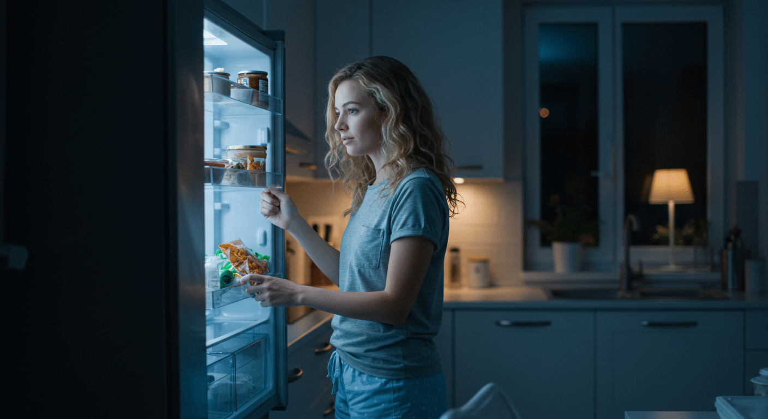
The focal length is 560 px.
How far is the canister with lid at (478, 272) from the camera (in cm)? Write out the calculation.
Edge pixels: (478, 257), (478, 288)
Actual span ~ 15.4 cm
Span in the image = 288 - 257 = 31 px
Distance from the camera = focal length * actual span / span in the image = 560 * 15.4 / 31 = 278.2 cm
